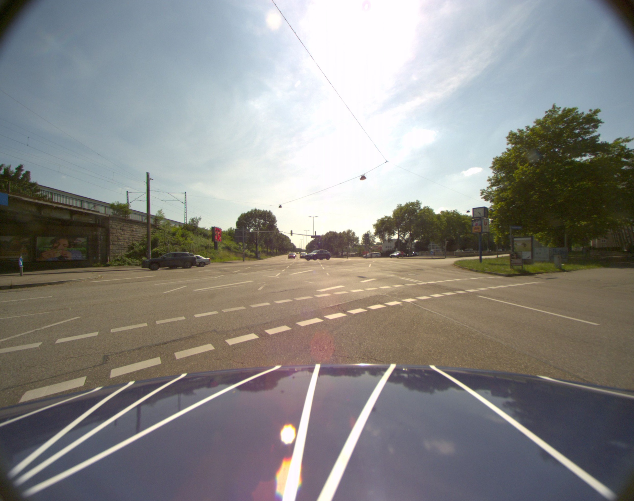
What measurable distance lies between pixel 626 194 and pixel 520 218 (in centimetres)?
753

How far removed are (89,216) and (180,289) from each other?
86.3ft

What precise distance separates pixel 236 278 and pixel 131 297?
5474 mm

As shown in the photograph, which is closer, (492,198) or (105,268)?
(105,268)

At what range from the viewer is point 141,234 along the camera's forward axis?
1284 inches

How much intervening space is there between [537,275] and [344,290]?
12.8m

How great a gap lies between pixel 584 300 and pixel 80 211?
123 ft

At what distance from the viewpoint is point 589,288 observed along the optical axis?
30.4 feet

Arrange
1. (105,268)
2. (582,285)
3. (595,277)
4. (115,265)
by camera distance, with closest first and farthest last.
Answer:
(582,285)
(595,277)
(105,268)
(115,265)

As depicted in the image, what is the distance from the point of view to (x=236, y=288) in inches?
388

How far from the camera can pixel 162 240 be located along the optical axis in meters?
33.0

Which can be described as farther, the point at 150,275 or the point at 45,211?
the point at 45,211

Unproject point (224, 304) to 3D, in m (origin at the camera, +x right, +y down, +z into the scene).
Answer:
(-2.91, 1.61, 6.94)

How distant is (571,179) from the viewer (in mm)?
21824

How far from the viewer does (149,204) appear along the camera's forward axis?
1095 inches

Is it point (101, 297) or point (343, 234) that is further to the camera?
point (343, 234)

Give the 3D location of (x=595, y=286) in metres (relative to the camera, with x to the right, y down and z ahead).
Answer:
(11.87, 1.45, 9.52)

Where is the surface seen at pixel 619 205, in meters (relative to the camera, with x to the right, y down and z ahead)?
(28.43, -4.49, 21.04)

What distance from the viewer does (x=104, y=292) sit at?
31.0ft

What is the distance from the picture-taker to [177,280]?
1290 centimetres

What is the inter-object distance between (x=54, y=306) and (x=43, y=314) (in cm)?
119

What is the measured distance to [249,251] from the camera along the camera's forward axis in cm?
6620

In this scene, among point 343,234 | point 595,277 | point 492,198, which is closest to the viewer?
point 595,277
